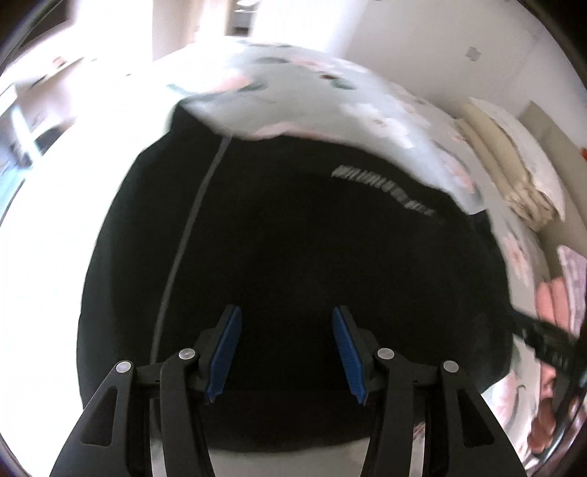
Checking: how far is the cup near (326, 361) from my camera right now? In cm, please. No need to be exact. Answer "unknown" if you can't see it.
unknown

Looking at this photo, what's the depth of pixel (274, 317)? In cm, please. No need to be exact.
12

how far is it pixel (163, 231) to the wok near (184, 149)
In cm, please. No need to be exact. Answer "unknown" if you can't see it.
unknown

